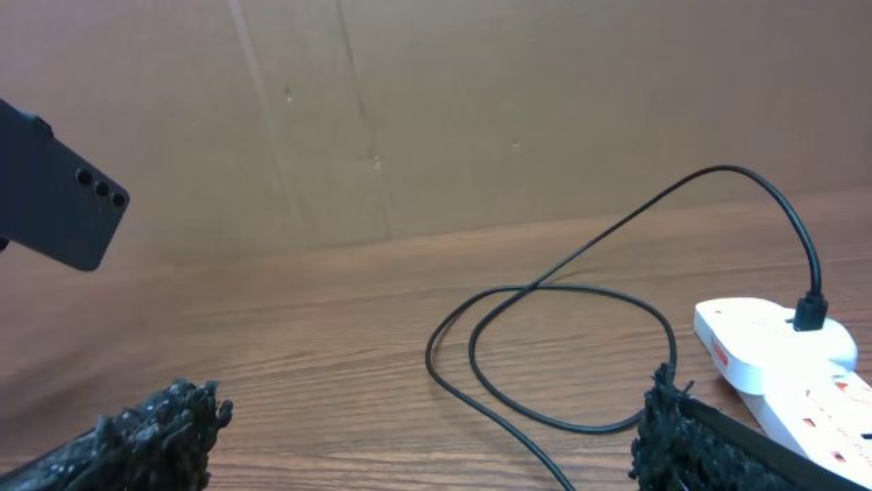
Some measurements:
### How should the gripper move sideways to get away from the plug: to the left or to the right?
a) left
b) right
a

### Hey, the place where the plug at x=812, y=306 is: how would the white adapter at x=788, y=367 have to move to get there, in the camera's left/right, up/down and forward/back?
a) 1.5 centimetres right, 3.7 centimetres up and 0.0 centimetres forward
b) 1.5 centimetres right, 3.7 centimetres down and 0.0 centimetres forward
a

